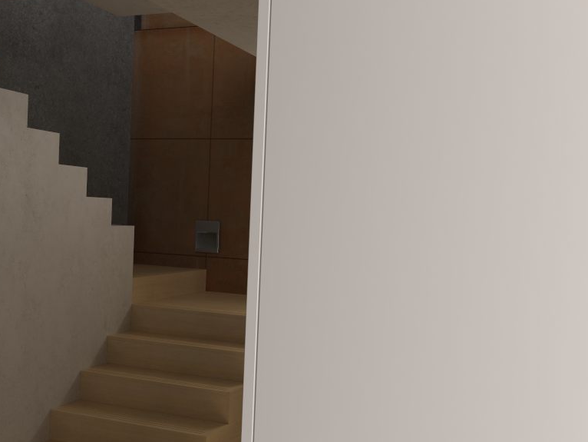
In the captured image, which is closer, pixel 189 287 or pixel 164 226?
pixel 189 287

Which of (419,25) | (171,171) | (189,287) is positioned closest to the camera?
(419,25)

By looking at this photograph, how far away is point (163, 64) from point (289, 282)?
5.14 metres

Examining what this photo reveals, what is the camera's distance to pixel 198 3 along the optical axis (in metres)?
3.11

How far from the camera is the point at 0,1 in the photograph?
462 cm

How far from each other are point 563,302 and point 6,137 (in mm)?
3420

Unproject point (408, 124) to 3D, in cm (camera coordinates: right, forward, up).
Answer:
(16, 95, 13)

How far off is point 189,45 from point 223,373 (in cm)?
289

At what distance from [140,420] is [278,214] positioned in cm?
321

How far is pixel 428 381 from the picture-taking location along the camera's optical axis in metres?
0.93

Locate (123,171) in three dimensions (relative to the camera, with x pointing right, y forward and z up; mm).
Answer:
(-1458, 5890, 420)

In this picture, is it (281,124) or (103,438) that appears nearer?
(281,124)

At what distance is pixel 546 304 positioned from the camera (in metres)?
0.87

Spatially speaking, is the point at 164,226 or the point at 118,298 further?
the point at 164,226

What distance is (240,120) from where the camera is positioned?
5545 mm

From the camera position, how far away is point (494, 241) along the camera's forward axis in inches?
35.5

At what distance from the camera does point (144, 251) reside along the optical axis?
5896 millimetres

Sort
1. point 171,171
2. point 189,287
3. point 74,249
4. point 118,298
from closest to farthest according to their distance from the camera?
point 74,249 < point 118,298 < point 189,287 < point 171,171

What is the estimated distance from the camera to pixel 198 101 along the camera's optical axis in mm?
5700

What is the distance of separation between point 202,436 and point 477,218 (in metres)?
3.07

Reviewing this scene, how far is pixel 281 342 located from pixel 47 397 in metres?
3.44

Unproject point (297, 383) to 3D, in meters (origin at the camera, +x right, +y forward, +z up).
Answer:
(0.01, 1.01, -0.24)

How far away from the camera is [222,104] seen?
5.61 meters
